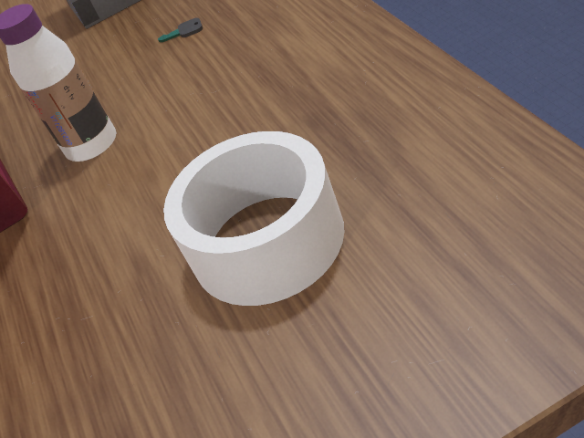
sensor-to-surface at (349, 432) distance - 370 mm
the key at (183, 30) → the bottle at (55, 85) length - 170 mm
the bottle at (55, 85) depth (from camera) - 542 mm
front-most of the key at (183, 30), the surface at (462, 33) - The key at (183, 30)
